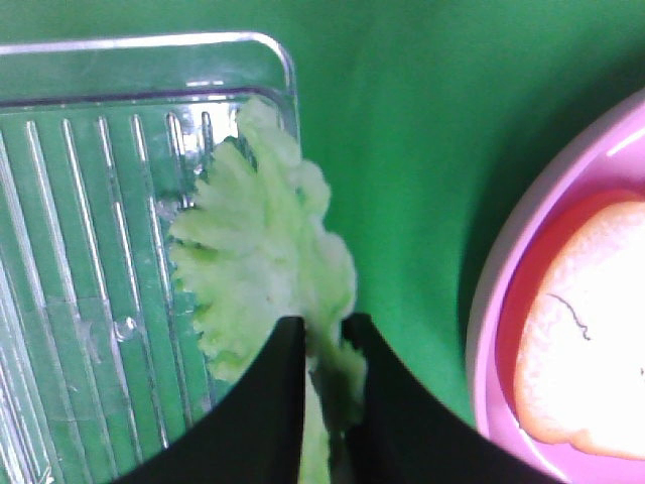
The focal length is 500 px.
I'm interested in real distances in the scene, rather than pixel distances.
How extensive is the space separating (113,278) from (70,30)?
8.2 cm

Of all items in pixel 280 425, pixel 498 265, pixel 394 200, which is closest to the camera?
pixel 280 425

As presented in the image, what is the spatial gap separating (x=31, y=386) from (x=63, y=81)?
0.114 metres

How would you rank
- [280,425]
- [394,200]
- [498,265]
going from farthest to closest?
[394,200] → [498,265] → [280,425]

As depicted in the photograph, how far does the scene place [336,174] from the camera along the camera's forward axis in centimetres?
17.2

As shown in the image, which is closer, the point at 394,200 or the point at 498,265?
the point at 498,265

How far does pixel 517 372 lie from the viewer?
0.572 ft

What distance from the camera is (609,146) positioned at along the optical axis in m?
0.144

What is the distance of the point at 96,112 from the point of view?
0.160 metres

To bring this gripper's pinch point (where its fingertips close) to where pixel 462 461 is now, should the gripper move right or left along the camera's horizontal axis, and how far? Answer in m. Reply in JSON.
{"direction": "right", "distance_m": 0.018}

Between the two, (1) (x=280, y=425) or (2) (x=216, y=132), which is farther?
(2) (x=216, y=132)

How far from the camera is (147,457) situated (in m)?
0.201

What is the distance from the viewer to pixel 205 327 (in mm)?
181

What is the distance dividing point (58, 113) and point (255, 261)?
7.8cm

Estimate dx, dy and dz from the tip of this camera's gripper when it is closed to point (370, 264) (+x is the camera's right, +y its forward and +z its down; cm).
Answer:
(1.8, 6.2, -1.5)

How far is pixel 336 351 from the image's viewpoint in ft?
0.349

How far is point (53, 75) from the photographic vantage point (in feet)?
0.510

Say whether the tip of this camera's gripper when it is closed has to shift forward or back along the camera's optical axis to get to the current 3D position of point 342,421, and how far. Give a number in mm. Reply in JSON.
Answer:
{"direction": "back", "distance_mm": 18}

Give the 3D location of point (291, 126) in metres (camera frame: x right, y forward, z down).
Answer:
(-0.010, 0.165, -0.031)

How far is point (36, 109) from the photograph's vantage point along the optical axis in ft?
0.519

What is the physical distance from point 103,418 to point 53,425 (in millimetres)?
19

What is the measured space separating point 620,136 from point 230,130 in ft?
0.386

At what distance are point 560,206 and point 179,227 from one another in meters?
0.129

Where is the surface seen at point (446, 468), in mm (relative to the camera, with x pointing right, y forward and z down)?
(15, 61, 30)

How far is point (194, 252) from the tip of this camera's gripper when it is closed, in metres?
0.070

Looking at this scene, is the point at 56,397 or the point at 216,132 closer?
the point at 216,132

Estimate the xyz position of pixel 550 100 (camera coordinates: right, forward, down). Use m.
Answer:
(0.078, 0.169, -0.040)
